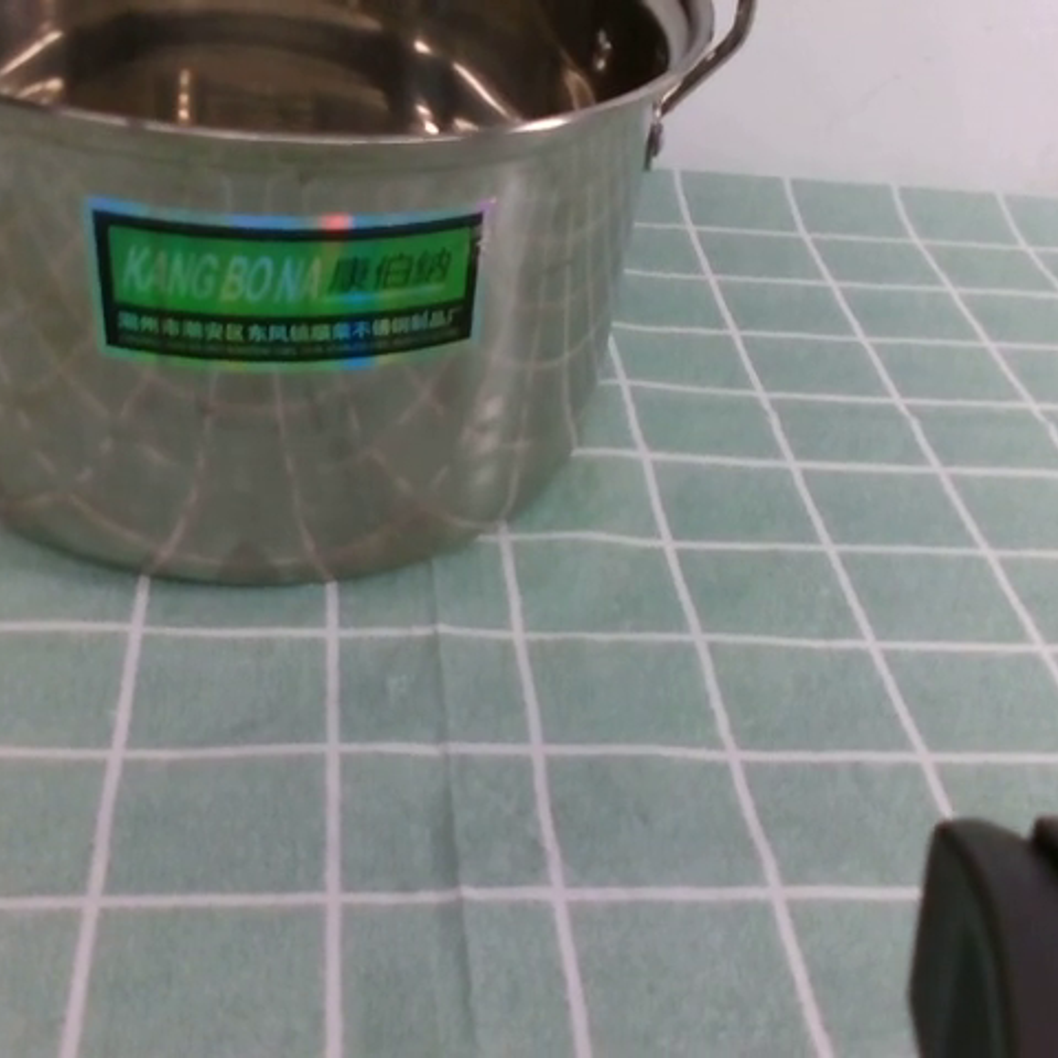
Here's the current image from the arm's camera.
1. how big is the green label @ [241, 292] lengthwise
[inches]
3.3
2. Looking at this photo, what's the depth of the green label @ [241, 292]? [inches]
11.4
